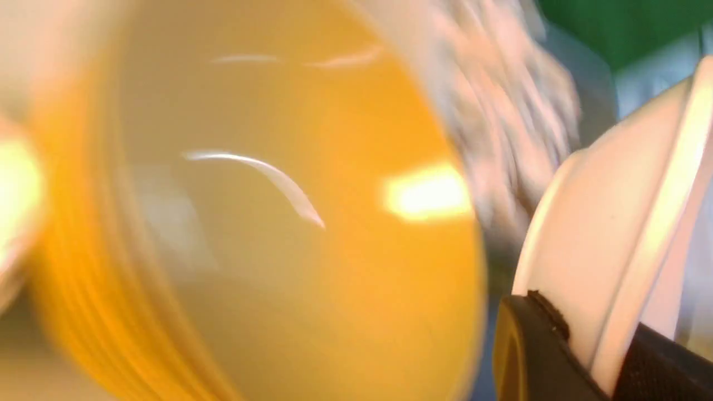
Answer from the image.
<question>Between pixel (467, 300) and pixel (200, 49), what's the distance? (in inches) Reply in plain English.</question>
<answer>The Euclidean distance from pixel (467, 300) to pixel (200, 49) measures 7.7 in.</answer>
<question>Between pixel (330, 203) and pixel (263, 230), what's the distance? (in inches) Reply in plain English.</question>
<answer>The Euclidean distance from pixel (330, 203) to pixel (263, 230) measures 2.0 in.</answer>
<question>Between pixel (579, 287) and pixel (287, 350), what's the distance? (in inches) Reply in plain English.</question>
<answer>The Euclidean distance from pixel (579, 287) to pixel (287, 350) measures 6.8 in.</answer>
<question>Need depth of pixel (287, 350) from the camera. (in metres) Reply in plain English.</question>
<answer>The z-distance from the camera to pixel (287, 350) is 0.243 m.</answer>
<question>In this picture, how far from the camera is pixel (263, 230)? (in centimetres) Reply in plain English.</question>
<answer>The camera sees pixel (263, 230) at a depth of 26.2 cm.</answer>
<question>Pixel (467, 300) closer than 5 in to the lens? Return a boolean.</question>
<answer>False</answer>
